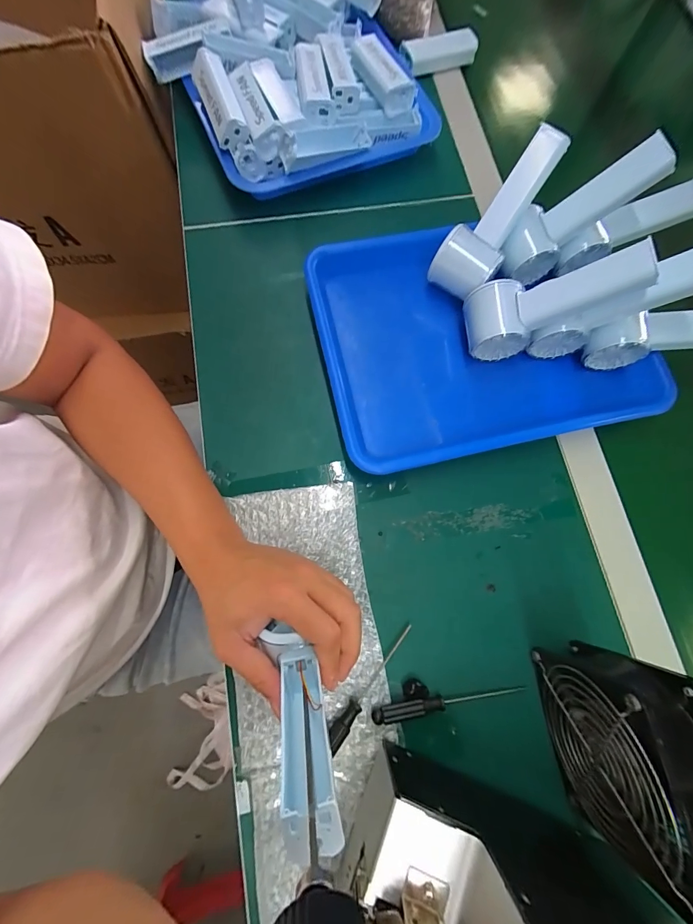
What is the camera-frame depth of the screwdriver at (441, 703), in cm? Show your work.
Edge pixels: (371, 717), (524, 688)
True span across the line of sight: about 12.8 cm
Apparent span = sqrt((524 - 371)^2 + (717 - 688)^2) = 156 px
Focal length: about 370 px
Depth = focal length * true span / apparent span = 370 * 12.8 / 156 = 30.4 cm
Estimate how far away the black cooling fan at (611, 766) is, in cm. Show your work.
Edge pixels: (685, 677), (685, 922)
True span across the line of sight: about 16.7 cm
Apparent span = 922 - 677 = 245 px
Depth = focal length * true span / apparent span = 370 * 16.7 / 245 = 25.2 cm
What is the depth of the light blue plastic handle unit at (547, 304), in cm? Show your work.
Edge pixels: (466, 330), (657, 276)
True span across the line of sight: about 18.0 cm
Apparent span = sqrt((657 - 466)^2 + (330 - 276)^2) = 198 px
Depth = focal length * true span / apparent span = 370 * 18.0 / 198 = 33.6 cm
